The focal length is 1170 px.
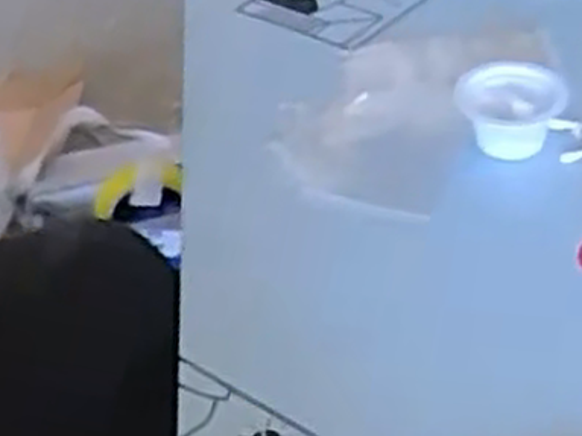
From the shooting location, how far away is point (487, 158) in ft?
1.884

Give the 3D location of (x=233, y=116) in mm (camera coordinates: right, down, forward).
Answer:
(-29, -53, 609)

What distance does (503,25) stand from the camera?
0.655 metres

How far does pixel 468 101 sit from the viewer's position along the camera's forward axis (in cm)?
58.3

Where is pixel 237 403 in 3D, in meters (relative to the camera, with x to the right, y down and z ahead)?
(-0.020, 0.073, 0.478)

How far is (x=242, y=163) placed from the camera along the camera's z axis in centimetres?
58.5

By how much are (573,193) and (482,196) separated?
0.142 ft

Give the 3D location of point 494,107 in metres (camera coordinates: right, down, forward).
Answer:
(0.101, -0.055, 0.573)

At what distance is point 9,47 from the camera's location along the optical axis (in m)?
1.503

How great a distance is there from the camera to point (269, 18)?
705mm

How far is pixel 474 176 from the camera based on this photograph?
56.9cm

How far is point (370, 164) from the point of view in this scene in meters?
0.582

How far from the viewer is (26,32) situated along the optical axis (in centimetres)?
151.8
